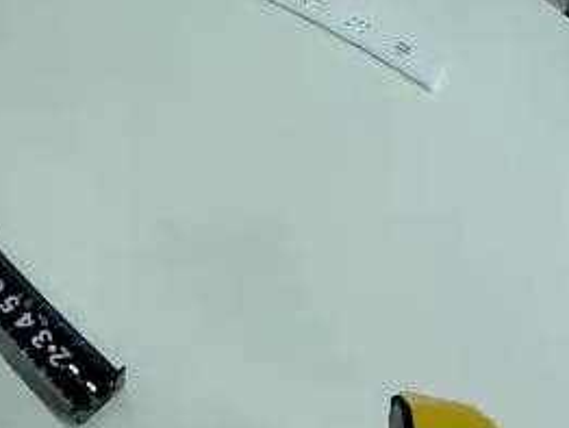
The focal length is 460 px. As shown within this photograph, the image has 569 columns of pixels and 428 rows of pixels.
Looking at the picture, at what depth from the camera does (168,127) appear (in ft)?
0.796

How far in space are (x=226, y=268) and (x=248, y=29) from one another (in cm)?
20.3

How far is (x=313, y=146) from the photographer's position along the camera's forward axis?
266 millimetres

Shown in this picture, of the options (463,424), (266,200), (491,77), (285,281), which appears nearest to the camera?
(463,424)

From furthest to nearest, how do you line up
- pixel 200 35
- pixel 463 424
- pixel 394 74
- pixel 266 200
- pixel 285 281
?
pixel 394 74 → pixel 200 35 → pixel 266 200 → pixel 285 281 → pixel 463 424

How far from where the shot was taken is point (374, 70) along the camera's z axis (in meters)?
0.339

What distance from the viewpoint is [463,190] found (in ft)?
0.935

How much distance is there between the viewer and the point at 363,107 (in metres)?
0.304

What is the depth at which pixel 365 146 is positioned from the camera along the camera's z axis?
28.0 centimetres

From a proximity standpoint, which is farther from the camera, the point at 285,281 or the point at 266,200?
the point at 266,200

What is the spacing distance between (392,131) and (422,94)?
0.067 meters

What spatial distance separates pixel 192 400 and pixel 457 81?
0.333m

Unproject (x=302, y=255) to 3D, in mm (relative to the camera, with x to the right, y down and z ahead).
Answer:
(9, 19, 219)

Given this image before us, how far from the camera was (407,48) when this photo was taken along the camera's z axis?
1.243 ft

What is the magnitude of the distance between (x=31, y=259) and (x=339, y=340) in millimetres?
139

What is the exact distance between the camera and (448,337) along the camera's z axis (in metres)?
0.217

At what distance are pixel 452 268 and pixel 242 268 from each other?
0.121m

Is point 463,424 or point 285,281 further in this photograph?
point 285,281

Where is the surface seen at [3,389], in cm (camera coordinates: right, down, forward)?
(-10.0, 6.9, 13.9)

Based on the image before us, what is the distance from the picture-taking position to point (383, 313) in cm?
21.3

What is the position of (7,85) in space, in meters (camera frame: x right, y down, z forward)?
(-0.160, -0.077, 0.228)

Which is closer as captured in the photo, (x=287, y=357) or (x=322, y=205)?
(x=287, y=357)

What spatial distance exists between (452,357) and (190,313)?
0.429 feet
